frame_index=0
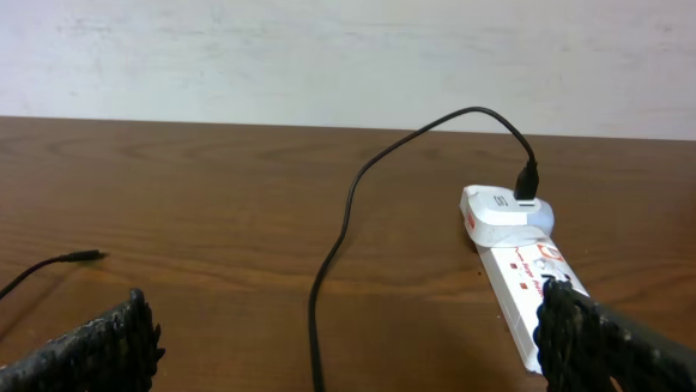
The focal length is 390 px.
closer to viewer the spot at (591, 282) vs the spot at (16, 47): spot at (591, 282)
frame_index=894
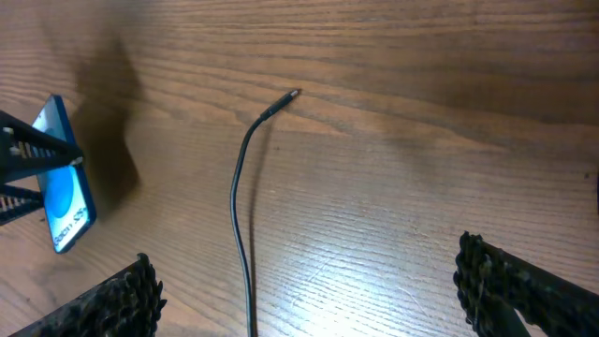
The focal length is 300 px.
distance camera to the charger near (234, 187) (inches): 10.3
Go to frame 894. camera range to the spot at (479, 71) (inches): 7.9
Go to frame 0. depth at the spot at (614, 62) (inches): 22.0
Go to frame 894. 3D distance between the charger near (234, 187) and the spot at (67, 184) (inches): 6.5
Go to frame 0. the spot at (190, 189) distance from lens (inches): 17.9
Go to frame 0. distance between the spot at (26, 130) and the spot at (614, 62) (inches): 35.0
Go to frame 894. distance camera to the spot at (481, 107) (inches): 7.8
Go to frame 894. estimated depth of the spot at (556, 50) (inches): 7.3
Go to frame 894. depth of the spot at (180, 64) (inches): 12.2
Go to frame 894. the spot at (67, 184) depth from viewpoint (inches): 11.2
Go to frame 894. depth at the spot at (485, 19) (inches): 7.9
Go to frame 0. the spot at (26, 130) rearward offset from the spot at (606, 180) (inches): 3.3
